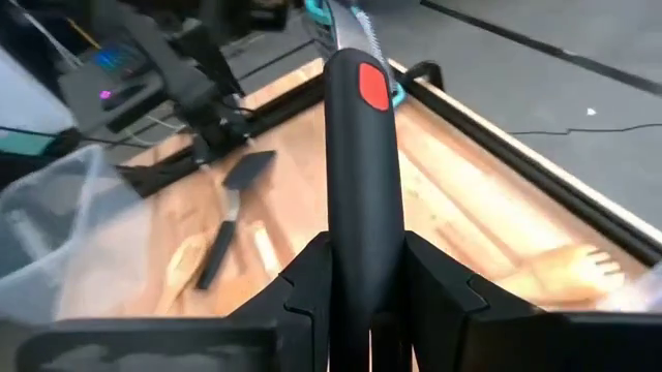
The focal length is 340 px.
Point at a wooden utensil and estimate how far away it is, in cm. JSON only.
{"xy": [573, 274], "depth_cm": 34.5}
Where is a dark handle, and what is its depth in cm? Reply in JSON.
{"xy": [226, 231], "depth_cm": 53.8}
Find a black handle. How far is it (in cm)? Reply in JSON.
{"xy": [366, 226], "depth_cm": 8.9}
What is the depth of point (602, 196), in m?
0.388
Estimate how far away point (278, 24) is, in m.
0.288
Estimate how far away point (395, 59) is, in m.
2.505
